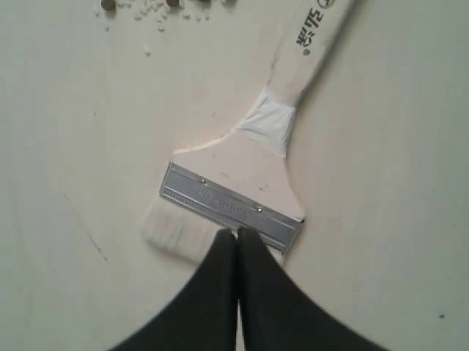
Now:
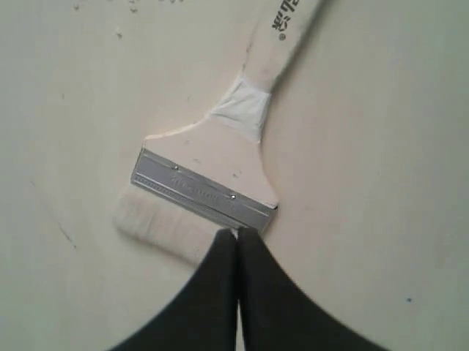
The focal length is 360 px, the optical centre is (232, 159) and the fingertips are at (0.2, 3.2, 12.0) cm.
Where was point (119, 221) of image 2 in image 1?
[148, 234]
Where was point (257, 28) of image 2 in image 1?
[281, 44]
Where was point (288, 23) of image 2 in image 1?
[312, 39]
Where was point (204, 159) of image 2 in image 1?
[231, 172]
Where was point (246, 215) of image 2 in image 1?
[273, 228]
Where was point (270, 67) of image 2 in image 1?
[295, 82]
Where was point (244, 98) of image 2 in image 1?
[269, 113]
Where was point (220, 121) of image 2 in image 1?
[245, 135]
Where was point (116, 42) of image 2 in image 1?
[144, 60]
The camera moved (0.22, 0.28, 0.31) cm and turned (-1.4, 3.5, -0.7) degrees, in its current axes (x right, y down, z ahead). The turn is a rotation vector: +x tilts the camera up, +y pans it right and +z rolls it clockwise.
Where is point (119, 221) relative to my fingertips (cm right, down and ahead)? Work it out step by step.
Same point in image 1: (148, 234)
Lens distortion: small
With the camera's turn undone = (148, 234) rotated by (1.4, -3.5, 0.7) degrees = (124, 225)
Shift in x = 124 − 119 = 5 px, too small to triangulate
Depth by eye ≈ 25.1 cm
Right of the camera = (x − centre x) × depth ÷ focal length = (119 − 232) × 25.1 ÷ 360 = -7.9 cm
Down from the camera = (y − centre y) × depth ÷ focal length = (221 − 159) × 25.1 ÷ 360 = 4.3 cm
Offset = (right, down, depth) − fingertips = (-7.9, 4.3, 25.1) − (0.2, 3.2, 12.0) = (-8.1, 1.1, 13.1) cm
Between the fingers? no
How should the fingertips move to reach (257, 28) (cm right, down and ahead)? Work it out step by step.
Same point in image 1: (281, 44)
Lens distortion: small
With the camera's turn undone = (281, 44) rotated by (1.4, -3.5, 0.7) degrees = (261, 35)
Shift in y = 35 − 28 = 7 px, too small to triangulate
Depth by eye ≈ 18.6 cm
Right of the camera = (x − centre x) × depth ÷ focal length = (257 − 232) × 18.6 ÷ 360 = 1.3 cm
Down from the camera = (y − centre y) × depth ÷ focal length = (28 − 159) × 18.6 ÷ 360 = -6.8 cm
Offset = (right, down, depth) − fingertips = (1.3, -6.8, 18.6) − (0.2, 3.2, 12.0) = (1.1, -10.0, 6.6) cm
Between the fingers? no
